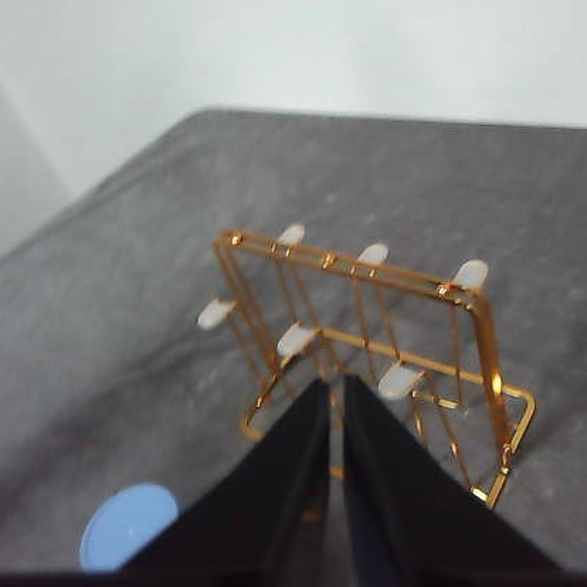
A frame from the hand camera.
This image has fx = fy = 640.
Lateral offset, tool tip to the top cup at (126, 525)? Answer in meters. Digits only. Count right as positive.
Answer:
-0.111
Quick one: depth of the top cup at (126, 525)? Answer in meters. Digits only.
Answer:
0.344
